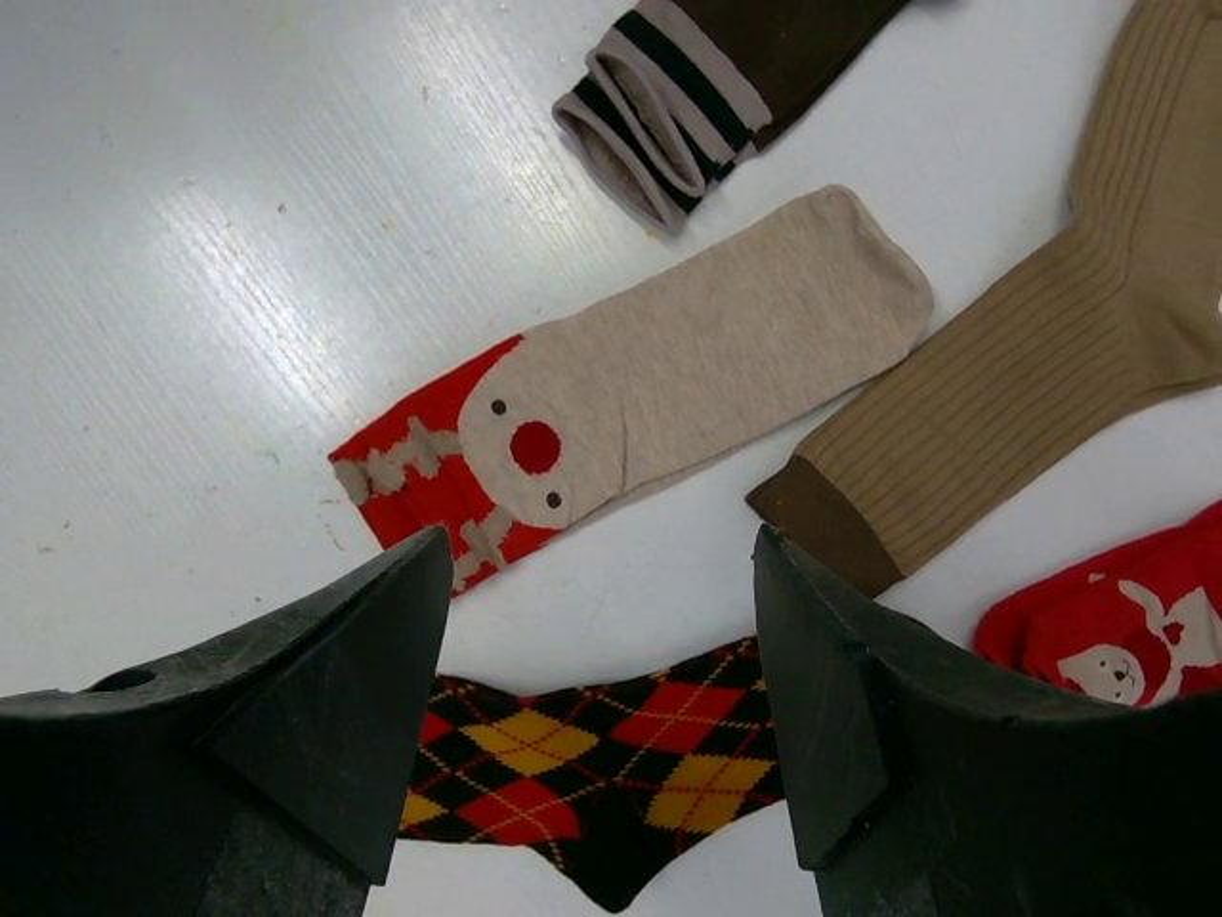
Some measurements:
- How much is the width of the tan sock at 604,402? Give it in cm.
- 7.6 cm.
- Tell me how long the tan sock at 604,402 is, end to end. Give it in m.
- 0.242 m.
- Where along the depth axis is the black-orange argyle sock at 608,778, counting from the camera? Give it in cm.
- 32.7 cm.
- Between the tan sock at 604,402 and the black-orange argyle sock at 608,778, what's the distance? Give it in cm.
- 16.4 cm.
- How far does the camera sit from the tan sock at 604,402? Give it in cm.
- 30.9 cm.
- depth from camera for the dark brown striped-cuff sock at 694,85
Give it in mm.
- 297 mm.
